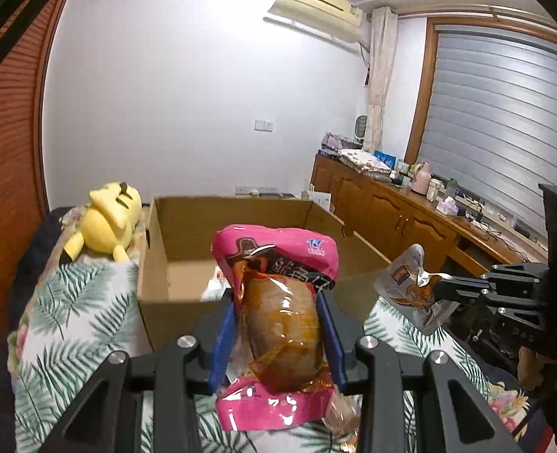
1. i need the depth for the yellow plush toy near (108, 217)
71.4 cm
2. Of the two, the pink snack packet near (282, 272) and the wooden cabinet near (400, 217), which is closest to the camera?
The pink snack packet
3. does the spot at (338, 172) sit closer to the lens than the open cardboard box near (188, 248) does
No
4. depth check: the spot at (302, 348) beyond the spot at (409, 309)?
No
